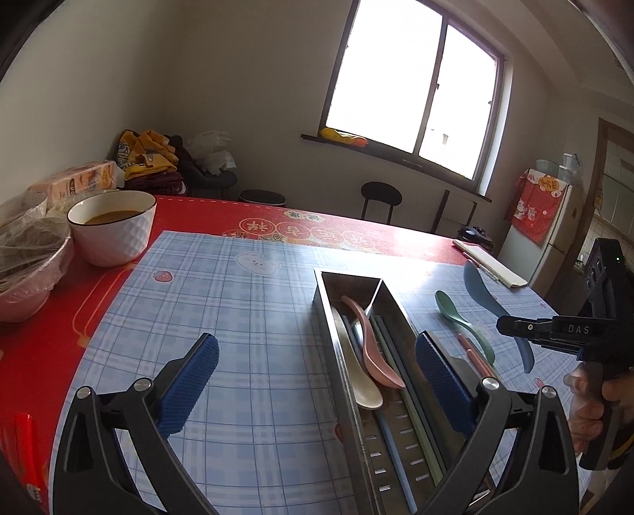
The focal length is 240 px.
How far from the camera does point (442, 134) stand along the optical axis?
4.550ft

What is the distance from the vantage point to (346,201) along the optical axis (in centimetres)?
135.6

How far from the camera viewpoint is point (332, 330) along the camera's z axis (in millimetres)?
204

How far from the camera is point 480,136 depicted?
1.43 metres

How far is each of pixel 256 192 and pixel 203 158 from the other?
0.34 m

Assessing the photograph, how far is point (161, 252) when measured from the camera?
1.010 feet

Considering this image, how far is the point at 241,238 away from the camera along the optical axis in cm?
40.0

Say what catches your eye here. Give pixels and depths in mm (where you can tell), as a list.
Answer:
- plastic-covered bowl (28,254)
- blue chopstick (390,440): 149 mm
- white spoon (359,382): 189 mm
- pink spoon (371,345): 230 mm
- long steel tray (348,279): 297 mm

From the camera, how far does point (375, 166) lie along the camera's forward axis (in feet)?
4.22

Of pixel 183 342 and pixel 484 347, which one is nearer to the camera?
pixel 183 342

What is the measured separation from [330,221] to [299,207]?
0.77m

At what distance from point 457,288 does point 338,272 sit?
286 mm

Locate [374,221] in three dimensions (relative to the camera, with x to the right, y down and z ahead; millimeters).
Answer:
(355, -253, 1413)

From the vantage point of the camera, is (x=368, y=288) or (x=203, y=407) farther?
(x=368, y=288)

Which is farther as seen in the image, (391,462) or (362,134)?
(362,134)

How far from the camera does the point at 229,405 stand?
0.513 ft

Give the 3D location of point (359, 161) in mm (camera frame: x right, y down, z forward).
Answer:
(245, -564, 1256)
